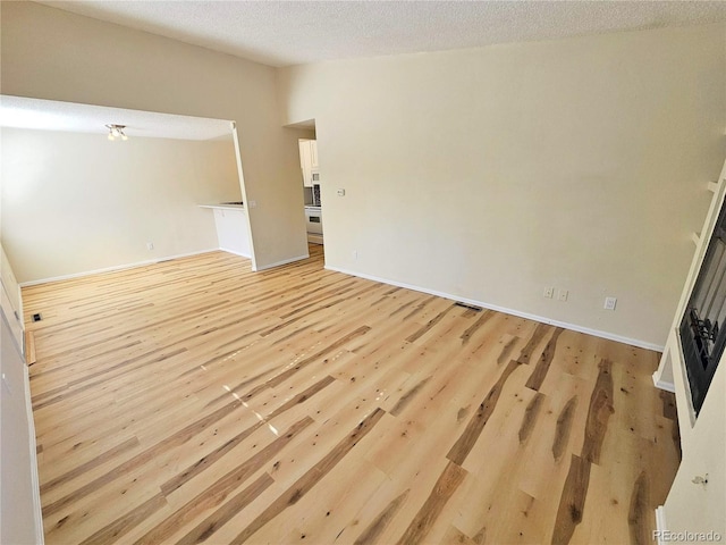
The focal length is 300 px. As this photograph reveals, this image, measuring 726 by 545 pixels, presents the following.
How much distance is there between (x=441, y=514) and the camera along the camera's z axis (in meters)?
1.29

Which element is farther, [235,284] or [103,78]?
[235,284]

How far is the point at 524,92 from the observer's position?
2564mm

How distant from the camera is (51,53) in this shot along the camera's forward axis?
8.55 feet

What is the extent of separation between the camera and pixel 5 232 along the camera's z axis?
4246mm

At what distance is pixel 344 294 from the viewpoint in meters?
3.76

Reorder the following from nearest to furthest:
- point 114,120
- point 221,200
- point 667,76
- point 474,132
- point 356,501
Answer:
point 356,501 → point 667,76 → point 474,132 → point 114,120 → point 221,200

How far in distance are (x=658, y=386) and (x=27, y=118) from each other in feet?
21.5

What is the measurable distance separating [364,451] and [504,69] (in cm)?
314

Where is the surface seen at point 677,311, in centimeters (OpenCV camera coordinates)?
(208, 26, 200)

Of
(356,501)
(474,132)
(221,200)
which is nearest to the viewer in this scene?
(356,501)

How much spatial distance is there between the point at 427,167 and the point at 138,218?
5075mm

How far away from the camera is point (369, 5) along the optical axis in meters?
2.18

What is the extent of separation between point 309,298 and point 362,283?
0.81 metres

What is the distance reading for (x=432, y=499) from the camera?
1354 mm

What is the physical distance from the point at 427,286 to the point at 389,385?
180 cm

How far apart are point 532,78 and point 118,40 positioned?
151 inches

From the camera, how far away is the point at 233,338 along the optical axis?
2.80 meters

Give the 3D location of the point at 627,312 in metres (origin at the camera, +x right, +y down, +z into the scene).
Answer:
(2.18, 0.33, 2.48)

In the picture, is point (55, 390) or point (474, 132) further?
point (474, 132)

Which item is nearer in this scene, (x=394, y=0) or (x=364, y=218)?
(x=394, y=0)

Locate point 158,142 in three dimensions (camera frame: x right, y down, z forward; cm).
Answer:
(-362, -229, 534)

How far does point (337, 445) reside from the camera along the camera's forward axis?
1.64 m
